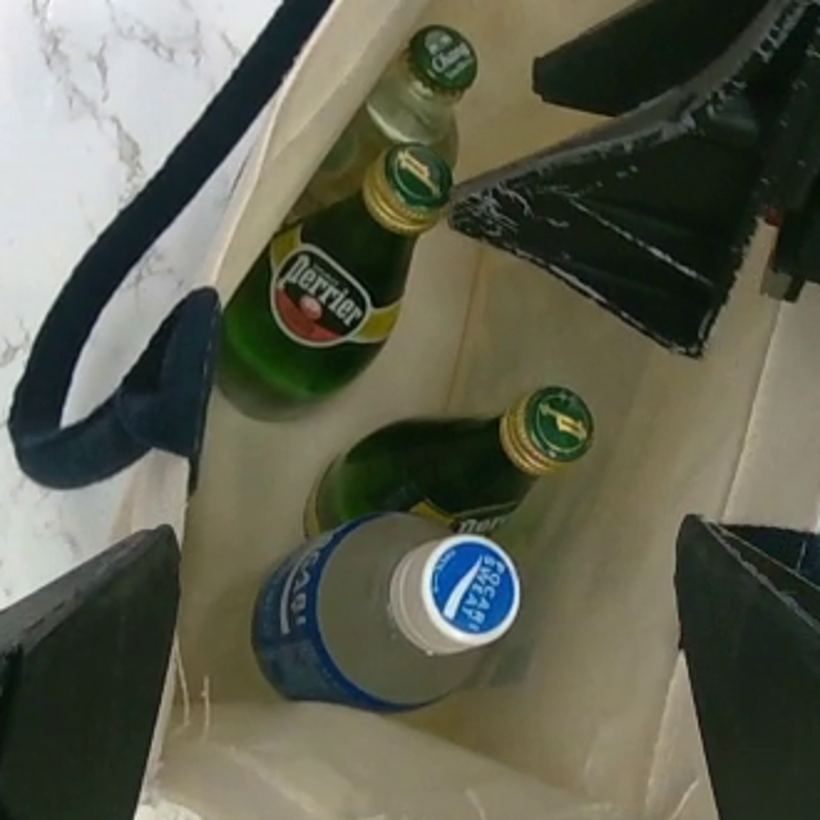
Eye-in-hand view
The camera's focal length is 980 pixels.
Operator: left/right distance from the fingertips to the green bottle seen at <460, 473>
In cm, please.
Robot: 1.1 centimeters right
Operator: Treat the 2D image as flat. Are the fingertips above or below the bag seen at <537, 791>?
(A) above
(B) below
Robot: A
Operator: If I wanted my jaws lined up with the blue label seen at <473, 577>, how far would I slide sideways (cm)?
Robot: 1.2 centimeters right
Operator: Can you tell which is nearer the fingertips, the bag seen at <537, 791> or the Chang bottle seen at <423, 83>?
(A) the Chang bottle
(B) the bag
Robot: B
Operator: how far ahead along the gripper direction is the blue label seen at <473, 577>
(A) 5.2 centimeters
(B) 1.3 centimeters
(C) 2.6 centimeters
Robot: A
